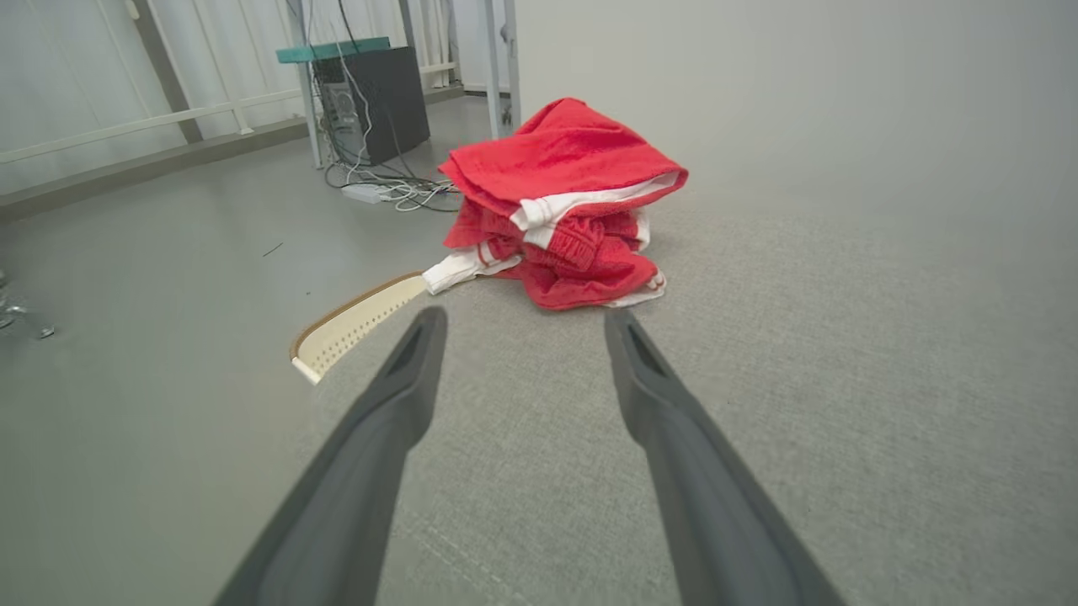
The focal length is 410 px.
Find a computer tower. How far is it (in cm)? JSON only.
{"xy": [383, 70], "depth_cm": 156.9}
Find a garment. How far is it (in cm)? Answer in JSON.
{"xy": [559, 183], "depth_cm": 28.6}
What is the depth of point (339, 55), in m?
1.417
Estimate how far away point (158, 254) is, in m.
1.214
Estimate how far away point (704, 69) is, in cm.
69.4
